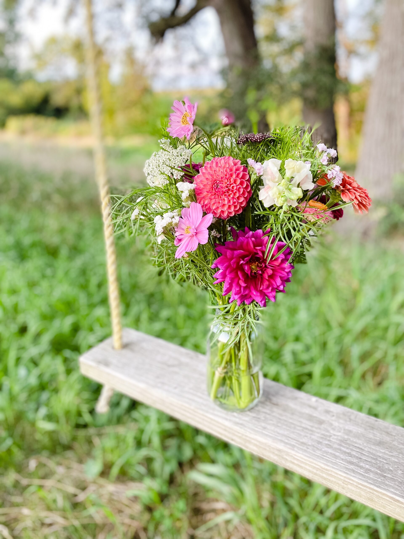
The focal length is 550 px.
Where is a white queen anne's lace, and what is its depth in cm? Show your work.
Position in the image: (166, 164)
Opposite edges: (147, 183), (183, 146)
Span in the image = sqrt((183 - 147)^2 + (183 - 146)^2) = 52 px
True span: about 6.7 cm
Depth = focal length * true span / span in the image = 550 * 6.7 / 52 = 70.9 cm
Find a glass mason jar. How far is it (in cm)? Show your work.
Position in the image: (234, 365)
Opposite edges: (228, 319), (238, 411)
Span in the image = sqrt((238 - 228)^2 + (411 - 319)^2) = 93 px
True span: about 14.6 cm
Depth = focal length * true span / span in the image = 550 * 14.6 / 93 = 86.3 cm
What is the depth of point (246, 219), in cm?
75.2
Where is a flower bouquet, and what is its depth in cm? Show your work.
Position in the image: (236, 227)
Opposite edges: (228, 115), (228, 408)
Span in the image = 408 - 115 = 293 px
True span: about 38.6 cm
Depth = focal length * true span / span in the image = 550 * 38.6 / 293 = 72.5 cm
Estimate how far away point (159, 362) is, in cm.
105.5
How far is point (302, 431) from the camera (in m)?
0.87
